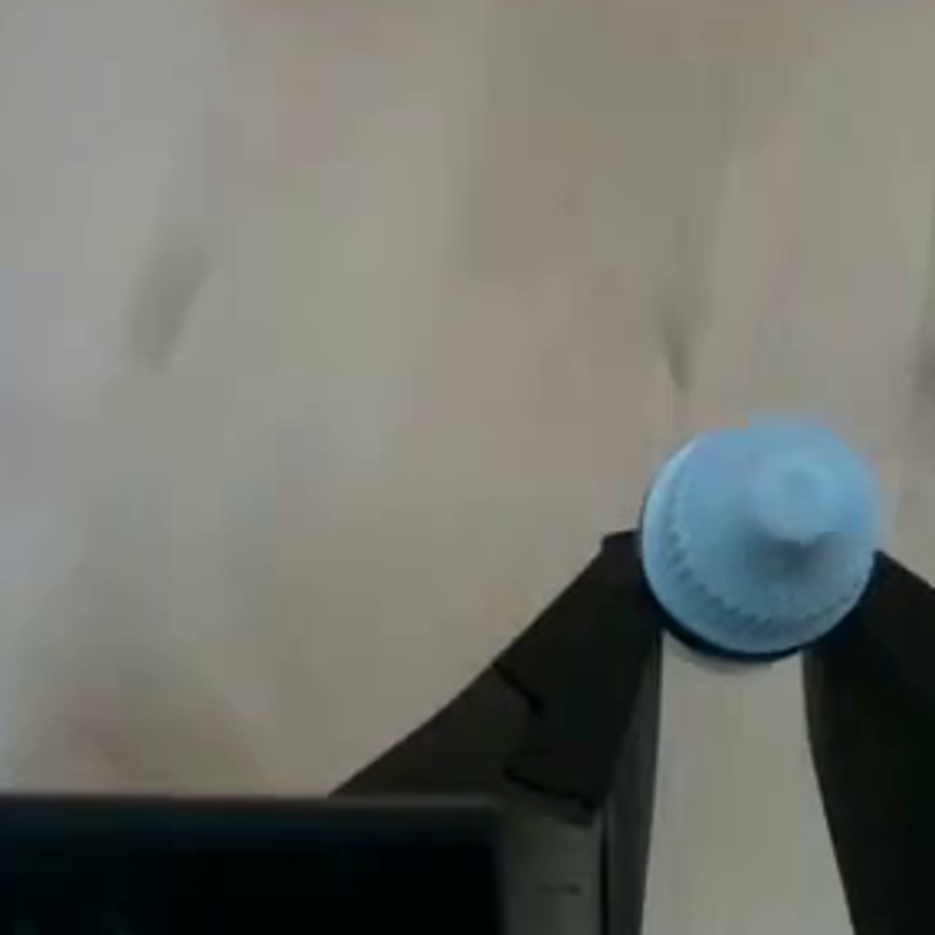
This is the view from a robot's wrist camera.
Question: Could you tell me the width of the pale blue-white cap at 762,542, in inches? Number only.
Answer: 0.7

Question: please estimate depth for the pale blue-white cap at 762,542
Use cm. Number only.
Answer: 7.7

